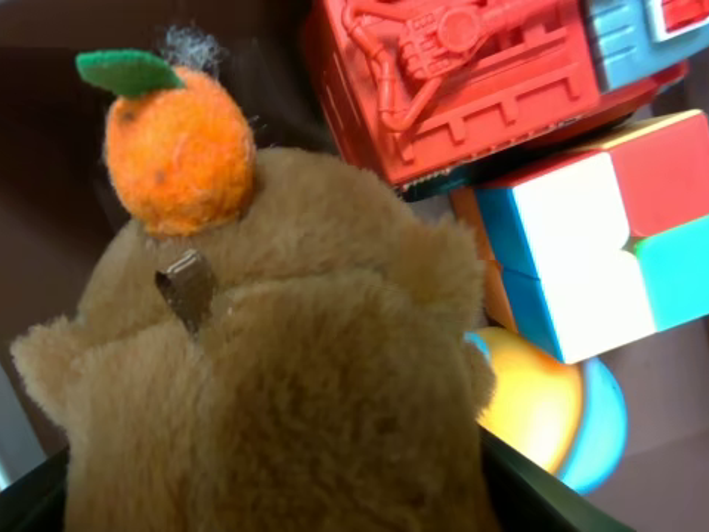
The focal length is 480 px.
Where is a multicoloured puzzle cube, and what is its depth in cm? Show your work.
Pixel: (609, 243)
Endpoints: (573, 150), (642, 337)
Size in pixels = √((642 − 573)² + (337 − 150)²) = 199 px
Actual size ≈ 5.1 cm
Depth = focal length × actual size ÷ size in pixels = 480 × 5.1 ÷ 199 = 12.3 cm
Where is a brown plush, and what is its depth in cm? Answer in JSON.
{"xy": [281, 423], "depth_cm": 6.2}
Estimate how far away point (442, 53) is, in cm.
8.7
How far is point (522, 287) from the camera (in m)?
0.127
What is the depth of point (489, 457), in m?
0.077
